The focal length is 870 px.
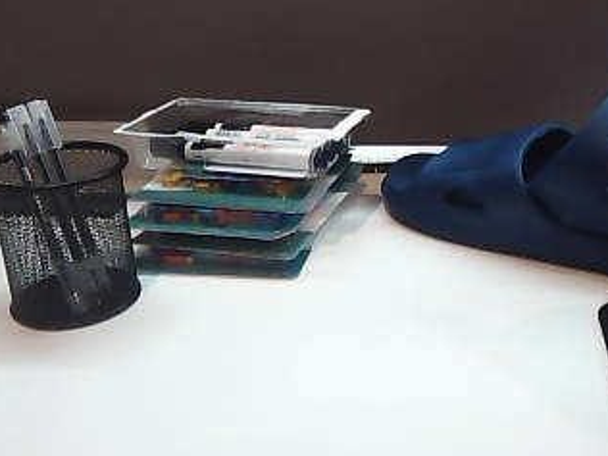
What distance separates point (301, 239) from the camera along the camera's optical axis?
2.096 feet

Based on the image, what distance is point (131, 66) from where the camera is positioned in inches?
32.15

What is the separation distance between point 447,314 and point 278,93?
12.81 inches

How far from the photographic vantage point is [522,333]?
0.524m

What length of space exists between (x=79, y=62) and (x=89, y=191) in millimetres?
314

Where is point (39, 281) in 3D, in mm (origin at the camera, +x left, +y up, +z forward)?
(166, -34, 567)

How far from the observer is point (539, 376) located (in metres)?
0.482

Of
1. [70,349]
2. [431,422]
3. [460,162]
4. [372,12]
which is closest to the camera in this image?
[431,422]

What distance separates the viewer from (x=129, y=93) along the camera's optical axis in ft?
2.720

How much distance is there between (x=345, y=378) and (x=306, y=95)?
0.363 metres

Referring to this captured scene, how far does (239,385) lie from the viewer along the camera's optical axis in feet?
1.632

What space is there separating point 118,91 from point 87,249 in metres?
0.305

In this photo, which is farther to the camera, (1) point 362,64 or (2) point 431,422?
(1) point 362,64

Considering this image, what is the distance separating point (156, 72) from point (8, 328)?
31.7cm

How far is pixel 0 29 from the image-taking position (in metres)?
0.826

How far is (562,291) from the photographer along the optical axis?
569mm

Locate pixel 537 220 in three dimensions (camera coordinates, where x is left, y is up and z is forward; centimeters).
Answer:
(-16.2, 0.5, 59.8)

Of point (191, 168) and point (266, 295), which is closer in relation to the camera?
point (266, 295)

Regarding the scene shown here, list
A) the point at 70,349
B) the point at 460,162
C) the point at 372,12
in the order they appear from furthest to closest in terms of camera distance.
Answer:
the point at 372,12
the point at 460,162
the point at 70,349

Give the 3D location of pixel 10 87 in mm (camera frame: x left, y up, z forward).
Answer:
(276, 133, 850)

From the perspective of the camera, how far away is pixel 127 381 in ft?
1.676

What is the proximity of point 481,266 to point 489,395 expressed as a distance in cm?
15.8

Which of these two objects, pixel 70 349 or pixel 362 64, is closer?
pixel 70 349
